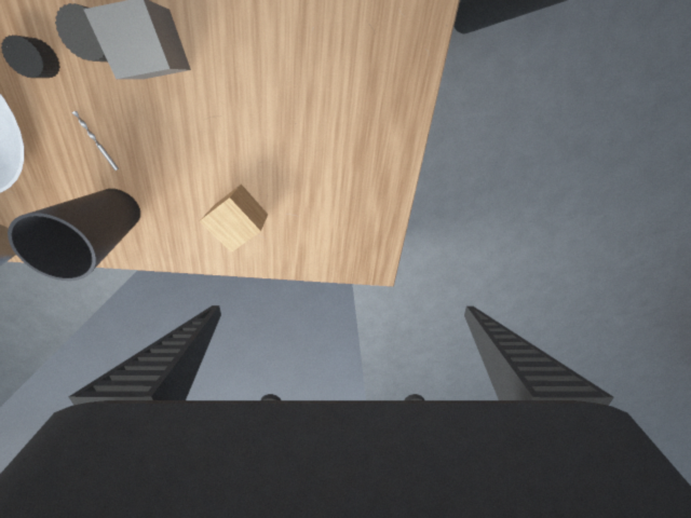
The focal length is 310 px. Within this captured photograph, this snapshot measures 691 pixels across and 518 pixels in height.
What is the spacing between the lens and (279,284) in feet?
3.354

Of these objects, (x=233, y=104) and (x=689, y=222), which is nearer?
(x=233, y=104)

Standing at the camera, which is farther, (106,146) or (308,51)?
(106,146)

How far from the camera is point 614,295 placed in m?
1.541

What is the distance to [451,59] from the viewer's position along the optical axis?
1007 mm

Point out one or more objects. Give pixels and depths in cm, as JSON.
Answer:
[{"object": "cube", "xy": [138, 39], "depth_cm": 27.0}, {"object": "cup", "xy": [66, 245], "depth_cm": 34.4}, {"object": "block", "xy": [235, 218], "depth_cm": 35.4}, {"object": "cap", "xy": [78, 32], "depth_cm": 28.4}]

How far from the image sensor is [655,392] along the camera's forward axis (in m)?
1.959

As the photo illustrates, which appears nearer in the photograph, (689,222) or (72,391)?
(72,391)

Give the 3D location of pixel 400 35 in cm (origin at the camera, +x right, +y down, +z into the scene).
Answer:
(5.6, -23.0, 31.9)

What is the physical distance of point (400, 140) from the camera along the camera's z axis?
0.371m

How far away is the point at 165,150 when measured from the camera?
0.364 metres

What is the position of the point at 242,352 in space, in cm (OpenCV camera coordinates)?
(-25.3, 22.9, 76.1)

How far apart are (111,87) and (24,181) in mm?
170

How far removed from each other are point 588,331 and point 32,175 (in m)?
2.171

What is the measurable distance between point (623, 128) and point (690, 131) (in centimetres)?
26.4

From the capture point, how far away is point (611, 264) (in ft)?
4.749

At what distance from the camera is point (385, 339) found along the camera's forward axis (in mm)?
1617

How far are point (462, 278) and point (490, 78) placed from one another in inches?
31.93
